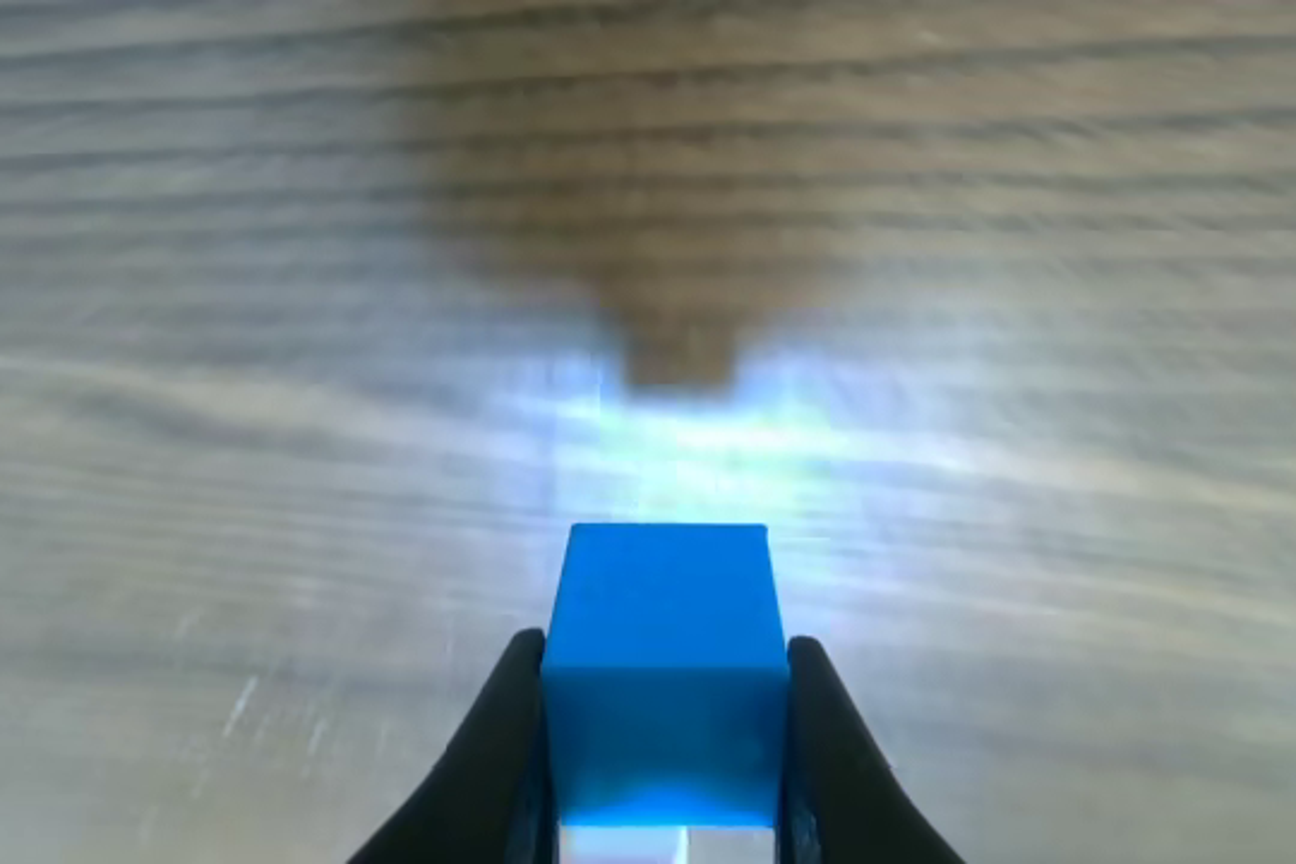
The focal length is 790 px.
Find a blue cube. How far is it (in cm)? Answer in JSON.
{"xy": [663, 673], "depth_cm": 8.0}
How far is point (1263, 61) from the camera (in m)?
0.117
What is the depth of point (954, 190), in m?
0.128
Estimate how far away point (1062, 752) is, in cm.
18.1
